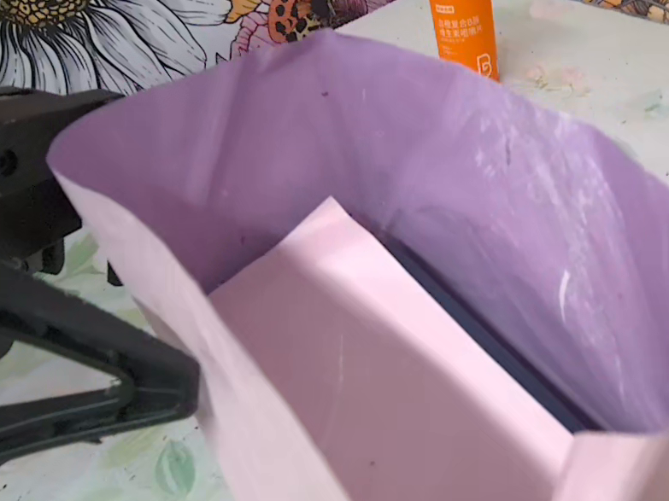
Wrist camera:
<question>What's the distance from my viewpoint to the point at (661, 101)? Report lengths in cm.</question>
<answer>That's 43.3 cm.</answer>
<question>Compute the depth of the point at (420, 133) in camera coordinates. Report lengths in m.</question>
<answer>0.158 m from the camera.</answer>
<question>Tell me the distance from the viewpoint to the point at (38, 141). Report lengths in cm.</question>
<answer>It's 20.9 cm away.</answer>
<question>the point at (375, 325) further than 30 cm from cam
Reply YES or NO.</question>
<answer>NO</answer>
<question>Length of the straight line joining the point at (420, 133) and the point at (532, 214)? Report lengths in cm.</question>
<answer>It comes to 4.1 cm.</answer>
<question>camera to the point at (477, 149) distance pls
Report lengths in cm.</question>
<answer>14.2 cm from the camera.</answer>
